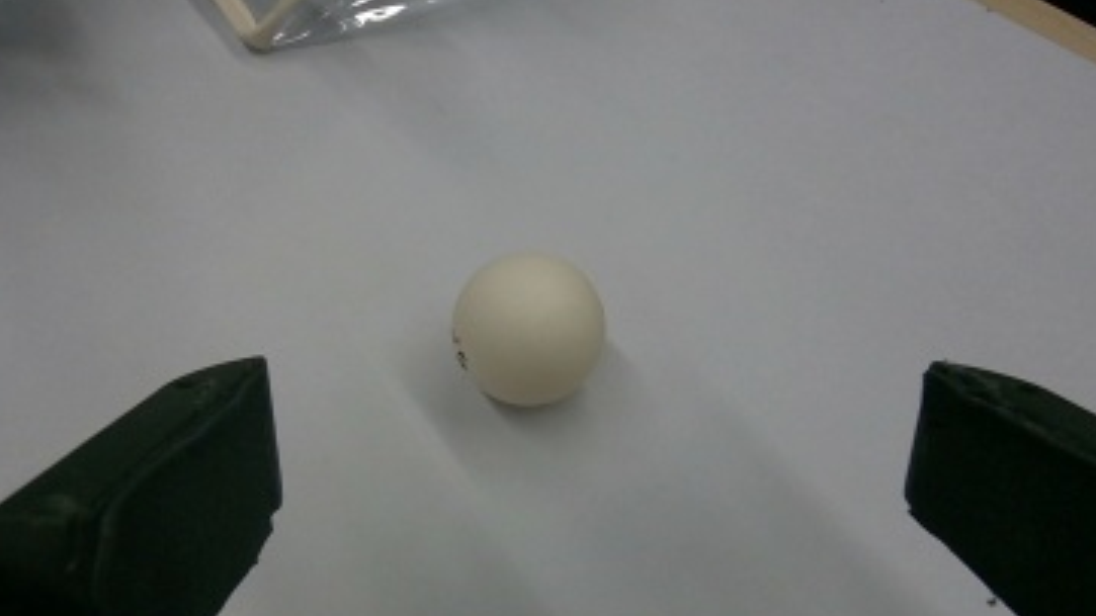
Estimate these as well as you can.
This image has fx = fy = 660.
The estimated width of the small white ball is 1.5 in.
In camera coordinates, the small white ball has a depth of 6.3 in.
